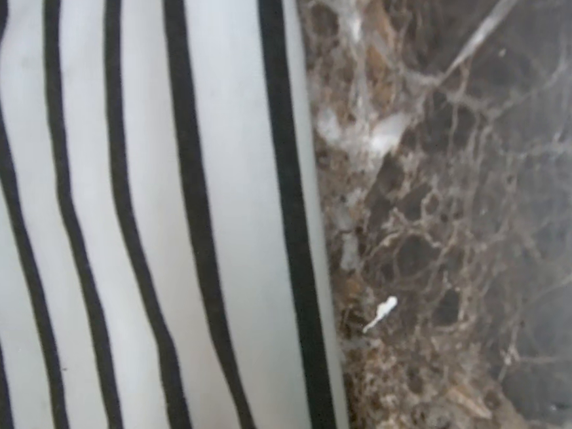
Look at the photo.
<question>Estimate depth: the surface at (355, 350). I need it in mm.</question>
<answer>About 92mm</answer>
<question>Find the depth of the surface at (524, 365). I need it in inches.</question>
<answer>About 3.1in</answer>
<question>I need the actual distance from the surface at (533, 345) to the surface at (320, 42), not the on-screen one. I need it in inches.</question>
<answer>About 2.9in</answer>
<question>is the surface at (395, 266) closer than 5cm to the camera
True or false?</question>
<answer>False</answer>
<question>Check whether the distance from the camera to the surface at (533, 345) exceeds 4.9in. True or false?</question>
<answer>False</answer>
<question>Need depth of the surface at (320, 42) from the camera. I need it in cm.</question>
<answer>About 10.0cm</answer>
